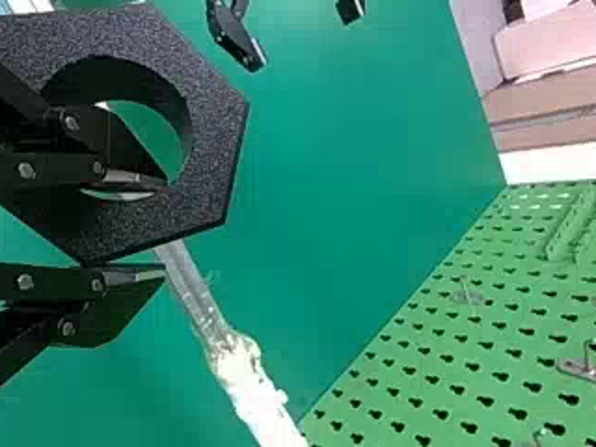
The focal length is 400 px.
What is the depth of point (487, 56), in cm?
222.7
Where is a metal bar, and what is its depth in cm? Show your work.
Position in the image: (196, 298)
Opposite edges: (207, 360), (248, 337)
Size in the image = sqrt((248 - 207)**2 + (360 - 337)**2) = 47 px
Real size ~ 3.6 cm
Depth = focal length * real size / size in the image = 400 * 3.6 / 47 = 30.6 cm
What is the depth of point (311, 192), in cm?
74.3
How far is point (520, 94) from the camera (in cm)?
200.9
